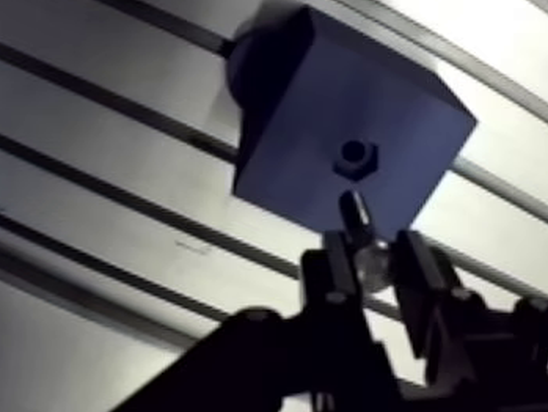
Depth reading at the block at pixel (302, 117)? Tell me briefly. The block at pixel (302, 117) sits about 9.0in away.
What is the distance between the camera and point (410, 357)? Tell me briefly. 14.9in or so.
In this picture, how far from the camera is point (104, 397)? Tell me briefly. 15.1in, roughly.
